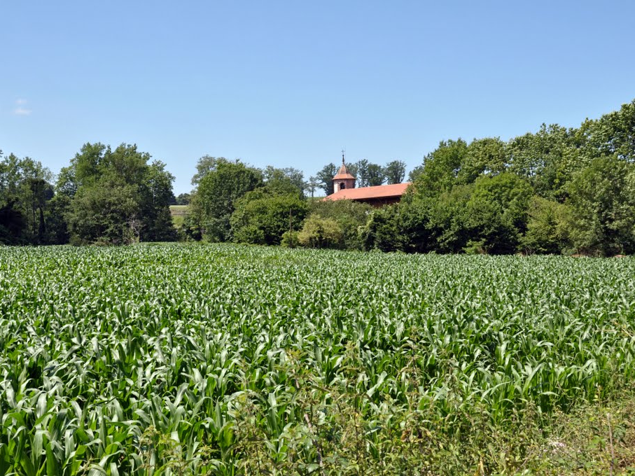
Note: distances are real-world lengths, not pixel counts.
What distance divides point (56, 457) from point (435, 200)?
47.9m

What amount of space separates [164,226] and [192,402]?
223ft

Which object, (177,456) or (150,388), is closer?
(177,456)

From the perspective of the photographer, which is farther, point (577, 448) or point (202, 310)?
point (202, 310)

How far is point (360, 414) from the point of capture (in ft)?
10.3

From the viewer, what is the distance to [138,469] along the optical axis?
11.6ft

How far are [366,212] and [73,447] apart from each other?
50041 mm

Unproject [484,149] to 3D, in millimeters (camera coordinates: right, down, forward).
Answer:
(20820, -11068, 59674)

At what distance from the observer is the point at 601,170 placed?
1421 inches

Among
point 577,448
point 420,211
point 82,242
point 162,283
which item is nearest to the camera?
point 577,448

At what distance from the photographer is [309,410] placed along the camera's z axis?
178 inches

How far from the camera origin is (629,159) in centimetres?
4565

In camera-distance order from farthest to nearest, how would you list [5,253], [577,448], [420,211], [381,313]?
[420,211], [5,253], [381,313], [577,448]

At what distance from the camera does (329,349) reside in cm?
650

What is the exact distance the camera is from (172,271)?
1852 cm

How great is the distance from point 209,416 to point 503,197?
164 ft

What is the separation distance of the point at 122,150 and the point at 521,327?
72.5 meters

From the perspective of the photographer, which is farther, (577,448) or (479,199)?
(479,199)

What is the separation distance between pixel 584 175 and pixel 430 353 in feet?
119

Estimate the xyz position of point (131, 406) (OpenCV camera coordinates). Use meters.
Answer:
(-1.83, 1.65, 4.64)

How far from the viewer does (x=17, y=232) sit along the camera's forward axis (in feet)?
168

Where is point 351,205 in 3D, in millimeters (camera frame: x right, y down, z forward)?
(3887, -3693, 54016)

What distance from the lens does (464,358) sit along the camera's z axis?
7103mm
